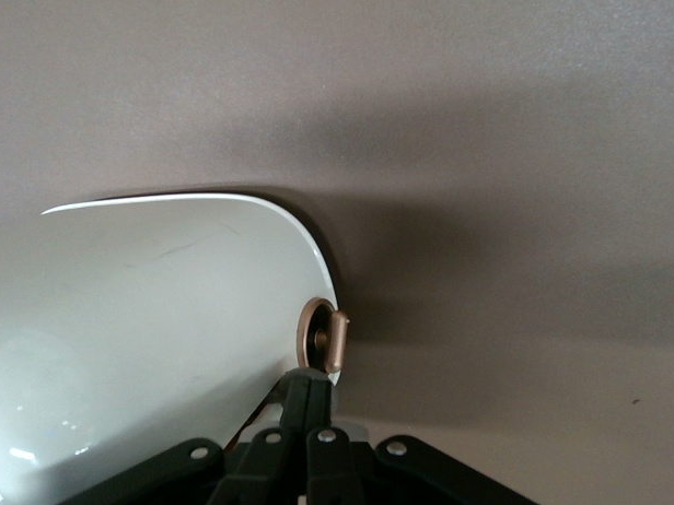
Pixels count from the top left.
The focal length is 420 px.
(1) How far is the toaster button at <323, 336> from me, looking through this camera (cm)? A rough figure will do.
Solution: 20
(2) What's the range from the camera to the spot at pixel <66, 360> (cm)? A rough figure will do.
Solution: 14
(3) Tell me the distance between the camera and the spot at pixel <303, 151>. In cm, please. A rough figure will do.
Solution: 22
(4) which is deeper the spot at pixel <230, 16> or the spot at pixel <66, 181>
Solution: spot at pixel <66, 181>
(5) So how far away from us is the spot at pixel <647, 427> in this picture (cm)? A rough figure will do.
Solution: 20
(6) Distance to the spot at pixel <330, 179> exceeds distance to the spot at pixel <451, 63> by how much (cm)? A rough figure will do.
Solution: 4
